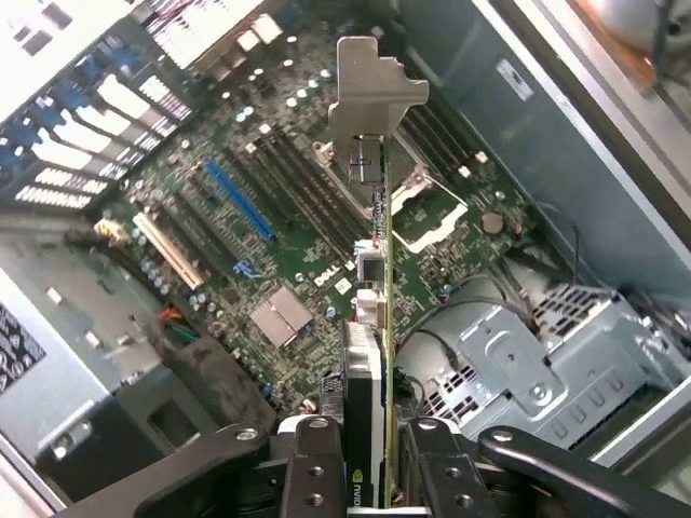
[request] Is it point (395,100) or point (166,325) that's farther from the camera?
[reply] point (166,325)
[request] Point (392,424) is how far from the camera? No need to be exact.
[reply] around 124 millimeters
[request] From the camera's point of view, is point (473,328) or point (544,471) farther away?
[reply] point (473,328)
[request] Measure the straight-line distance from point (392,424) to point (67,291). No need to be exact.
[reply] around 276 millimeters
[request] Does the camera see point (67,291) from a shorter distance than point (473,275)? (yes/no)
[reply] yes
